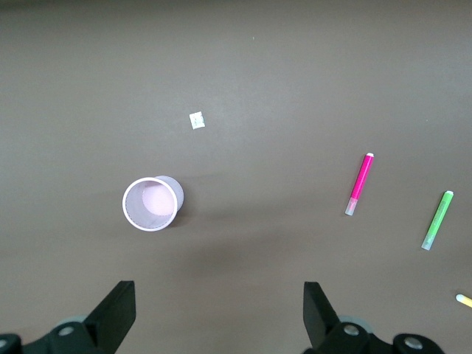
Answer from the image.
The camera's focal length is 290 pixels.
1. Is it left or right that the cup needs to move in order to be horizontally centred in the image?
Right
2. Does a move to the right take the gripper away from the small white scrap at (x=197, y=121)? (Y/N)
Y
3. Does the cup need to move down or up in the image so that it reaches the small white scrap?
Up
